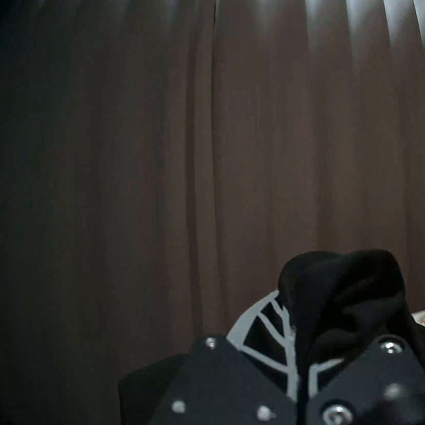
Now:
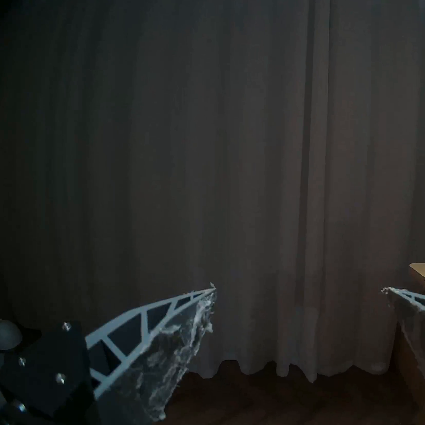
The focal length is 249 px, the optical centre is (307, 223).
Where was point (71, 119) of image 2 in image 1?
out of view
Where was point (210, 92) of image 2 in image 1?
[74, 153]
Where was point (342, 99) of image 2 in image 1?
[230, 155]
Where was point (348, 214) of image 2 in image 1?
[250, 280]
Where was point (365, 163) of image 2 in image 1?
[263, 221]
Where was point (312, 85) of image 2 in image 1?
[194, 140]
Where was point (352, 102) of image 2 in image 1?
[242, 157]
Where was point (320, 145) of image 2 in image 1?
[208, 206]
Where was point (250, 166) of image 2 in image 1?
[124, 237]
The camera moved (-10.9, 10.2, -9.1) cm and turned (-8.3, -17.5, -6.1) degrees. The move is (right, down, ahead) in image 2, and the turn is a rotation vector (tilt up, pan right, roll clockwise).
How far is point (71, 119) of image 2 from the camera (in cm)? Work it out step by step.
Same point in image 1: out of view, so can't triangulate
Depth ≈ 86.8 cm
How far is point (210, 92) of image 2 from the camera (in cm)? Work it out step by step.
Same point in image 1: (74, 153)
Lens distortion: too large to triangulate
Depth ≈ 91.2 cm
